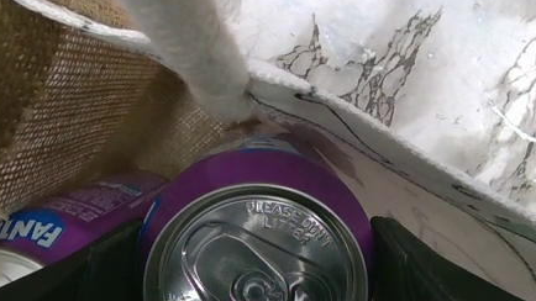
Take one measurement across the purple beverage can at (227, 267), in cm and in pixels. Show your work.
Real span ≈ 5.5 cm
Endpoints: (144, 273), (372, 257)
Span in pixels = √((372 − 144)² + (273 − 257)²) = 229 px
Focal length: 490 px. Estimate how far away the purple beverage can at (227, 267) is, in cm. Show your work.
Depth = focal length × real span ÷ span in pixels = 490 × 5.5 ÷ 229 = 11.8 cm
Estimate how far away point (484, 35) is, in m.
0.224
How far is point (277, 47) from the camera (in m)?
0.230
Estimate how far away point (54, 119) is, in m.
0.130
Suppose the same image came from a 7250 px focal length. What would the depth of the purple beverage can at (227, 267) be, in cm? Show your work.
Depth = focal length × real span ÷ span in pixels = 7250 × 5.5 ÷ 229 = 174.1 cm
